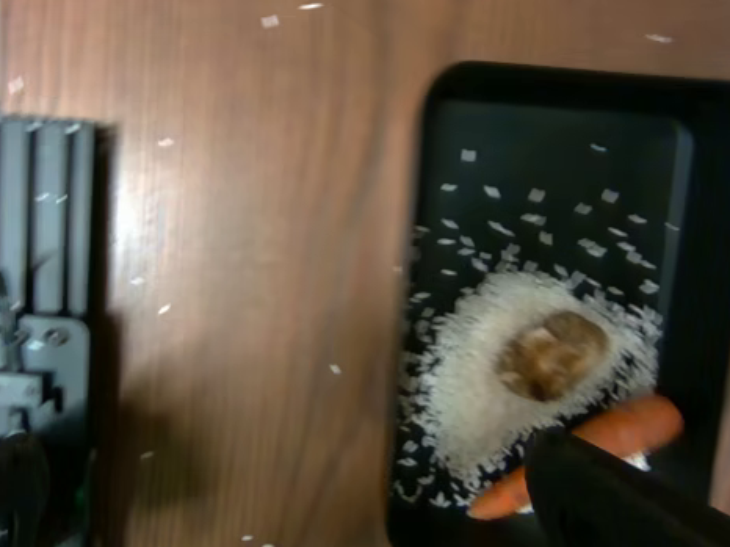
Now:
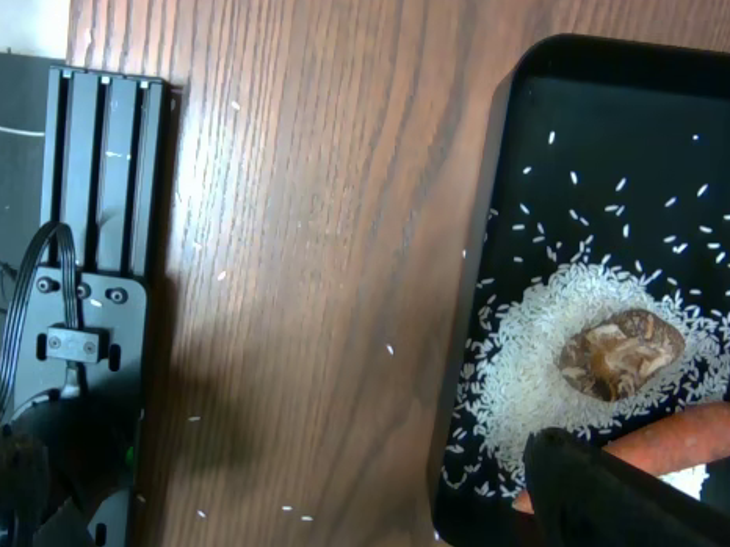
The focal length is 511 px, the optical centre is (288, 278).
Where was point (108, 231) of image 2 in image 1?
[46, 272]
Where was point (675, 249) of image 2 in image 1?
[595, 253]
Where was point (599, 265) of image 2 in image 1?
[524, 272]
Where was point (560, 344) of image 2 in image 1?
[496, 350]
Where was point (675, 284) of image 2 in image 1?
[598, 286]
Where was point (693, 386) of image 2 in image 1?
[625, 381]
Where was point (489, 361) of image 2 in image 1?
[431, 372]
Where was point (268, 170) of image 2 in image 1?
[202, 203]
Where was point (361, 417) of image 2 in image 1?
[313, 439]
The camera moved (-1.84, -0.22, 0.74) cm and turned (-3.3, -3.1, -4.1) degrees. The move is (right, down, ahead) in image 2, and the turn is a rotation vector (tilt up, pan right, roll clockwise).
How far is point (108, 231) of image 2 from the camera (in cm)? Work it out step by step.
In image 1: (46, 272)
Lens distortion: small
Corrected for the turn = (46, 272) rotated by (3.3, 3.1, 4.1) degrees = (80, 227)
Parallax in x = 80 - 108 = -28 px
Pixels from centre = 80 - 288 = -208 px
Depth = (focal length · move right - pixels from centre · move ahead) / parallax = (511 · (-1.84) - (-208) · 0.74) / (-28) = (-940.24 - (-153.92)) / (-28) = -786.32 / (-28) = 28.1 cm
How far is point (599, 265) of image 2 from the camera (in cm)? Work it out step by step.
In image 1: (524, 272)
Lens distortion: small
Corrected for the turn = (524, 272) rotated by (3.3, 3.1, 4.1) degrees = (560, 260)
Parallax in x = 560 - 599 = -39 px
Pixels from centre = 560 - 288 = 272 px
Depth = (focal length · move right - pixels from centre · move ahead) / parallax = (511 · (-1.84) - 272 · 0.74) / (-39) = (-940.24 - 201.28) / (-39) = -1141.52 / (-39) = 29.3 cm
